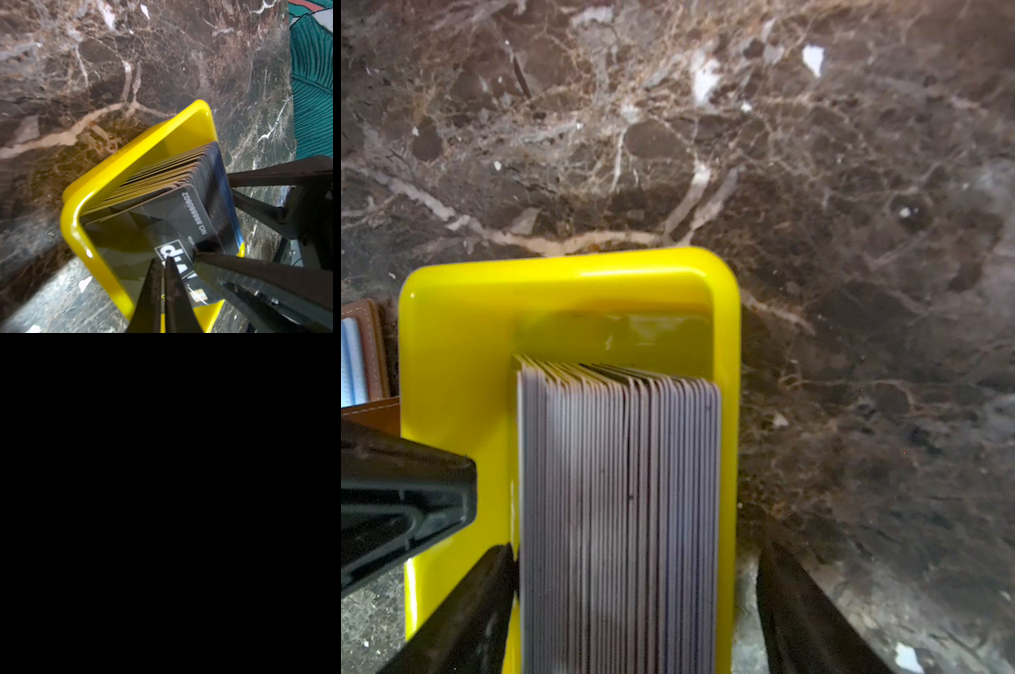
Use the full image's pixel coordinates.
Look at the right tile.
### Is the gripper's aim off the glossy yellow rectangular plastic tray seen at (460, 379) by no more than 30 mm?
no

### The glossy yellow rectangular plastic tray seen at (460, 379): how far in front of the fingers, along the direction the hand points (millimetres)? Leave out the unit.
41

